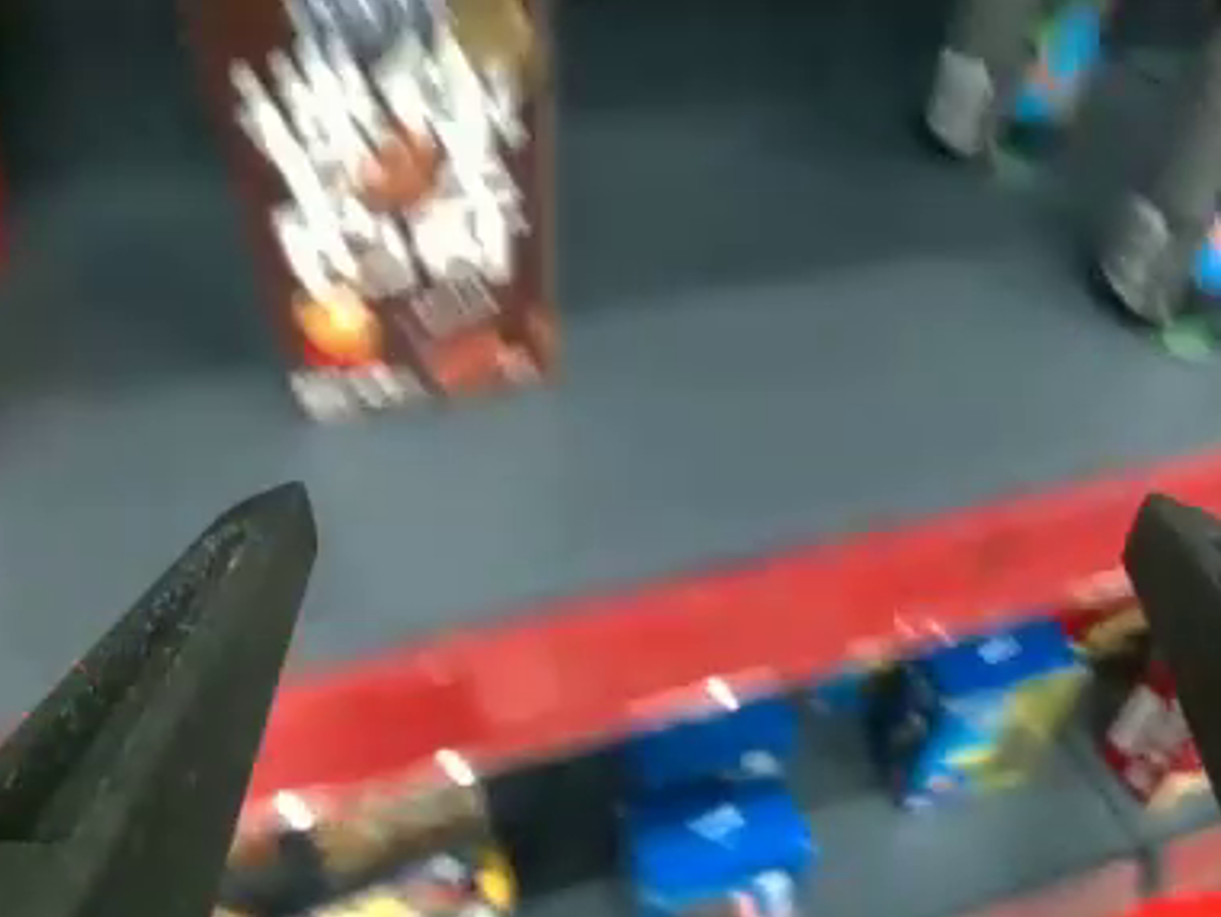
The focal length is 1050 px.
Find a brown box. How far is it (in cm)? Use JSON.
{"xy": [376, 88], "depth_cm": 27.2}
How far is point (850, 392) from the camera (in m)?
0.37
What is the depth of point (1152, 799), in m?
0.76
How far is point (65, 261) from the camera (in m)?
0.40
